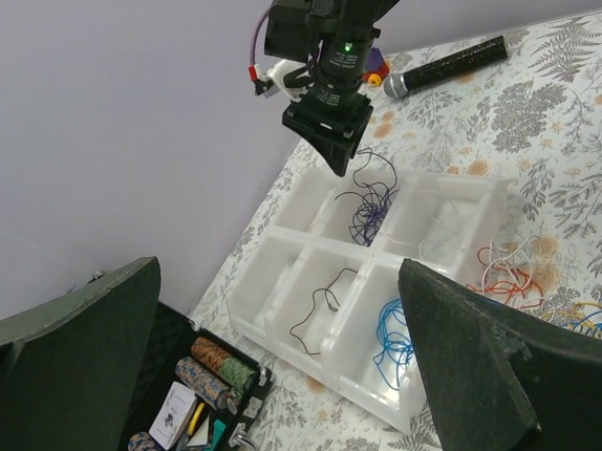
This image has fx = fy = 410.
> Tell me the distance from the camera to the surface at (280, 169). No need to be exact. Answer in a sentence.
The camera is separated from the surface at (280, 169) by 39 in.
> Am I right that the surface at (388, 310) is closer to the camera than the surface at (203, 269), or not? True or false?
True.
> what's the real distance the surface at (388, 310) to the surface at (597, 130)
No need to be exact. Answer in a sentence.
Between the surface at (388, 310) and the surface at (597, 130), the distance is 15 in.
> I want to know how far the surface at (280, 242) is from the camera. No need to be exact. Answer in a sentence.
The picture puts the surface at (280, 242) at a depth of 28 in.
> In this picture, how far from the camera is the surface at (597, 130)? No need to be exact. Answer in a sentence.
Seen from the camera, the surface at (597, 130) lies at a depth of 22 in.
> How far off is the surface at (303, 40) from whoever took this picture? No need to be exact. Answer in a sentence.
The scene depth at the surface at (303, 40) is 17 in.
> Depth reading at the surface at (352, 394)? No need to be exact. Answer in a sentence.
The distance from the camera to the surface at (352, 394) is 21 in.
